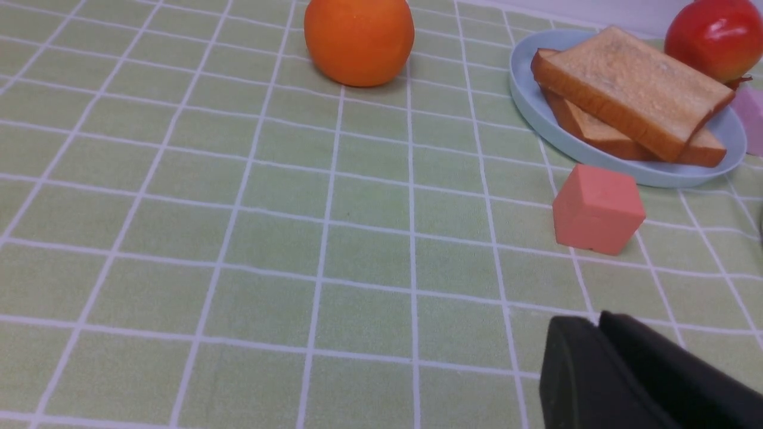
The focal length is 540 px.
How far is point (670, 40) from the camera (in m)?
0.460
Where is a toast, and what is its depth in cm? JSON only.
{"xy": [629, 85], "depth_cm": 37.0}
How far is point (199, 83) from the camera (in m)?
0.347
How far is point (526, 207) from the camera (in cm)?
32.1
